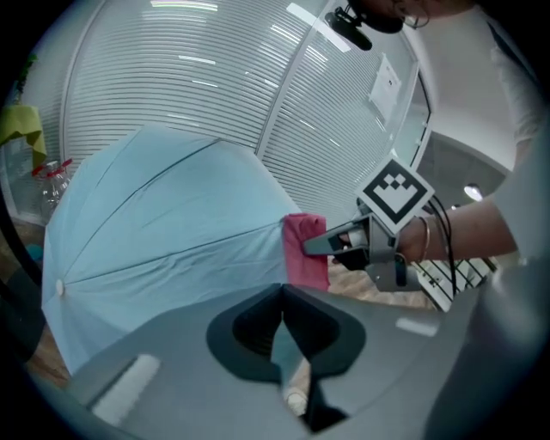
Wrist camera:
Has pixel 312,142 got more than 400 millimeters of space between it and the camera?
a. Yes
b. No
a.
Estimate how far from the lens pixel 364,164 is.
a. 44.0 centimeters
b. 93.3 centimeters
b.
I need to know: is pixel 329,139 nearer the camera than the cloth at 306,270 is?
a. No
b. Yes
a.
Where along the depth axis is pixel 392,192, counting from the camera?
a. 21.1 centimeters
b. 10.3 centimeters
b.
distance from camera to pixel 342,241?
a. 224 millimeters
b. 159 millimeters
b.
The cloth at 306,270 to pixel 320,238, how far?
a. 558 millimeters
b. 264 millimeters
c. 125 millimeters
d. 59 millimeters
d.
